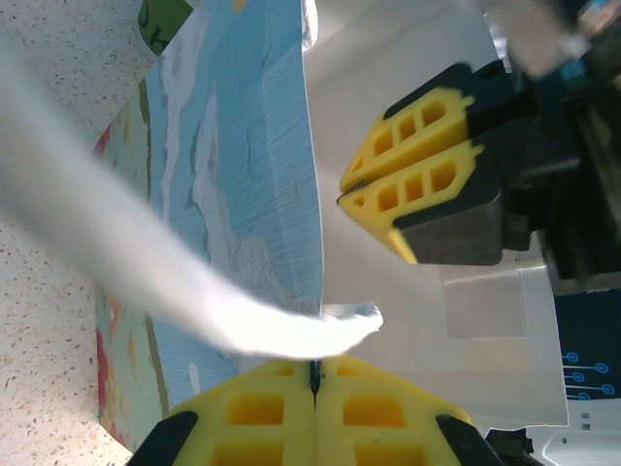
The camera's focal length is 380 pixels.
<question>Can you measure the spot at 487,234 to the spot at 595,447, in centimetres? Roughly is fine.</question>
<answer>It comes to 36 centimetres.</answer>
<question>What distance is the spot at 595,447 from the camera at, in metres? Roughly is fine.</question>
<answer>Around 0.35 metres.</answer>
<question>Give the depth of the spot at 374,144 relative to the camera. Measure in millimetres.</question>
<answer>About 157 millimetres from the camera.</answer>
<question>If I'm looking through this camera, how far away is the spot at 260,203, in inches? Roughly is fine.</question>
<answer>Around 4 inches.</answer>
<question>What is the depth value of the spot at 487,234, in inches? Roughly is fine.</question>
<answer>Roughly 5 inches from the viewpoint.</answer>
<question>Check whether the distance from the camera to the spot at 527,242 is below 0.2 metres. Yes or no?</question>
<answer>yes</answer>
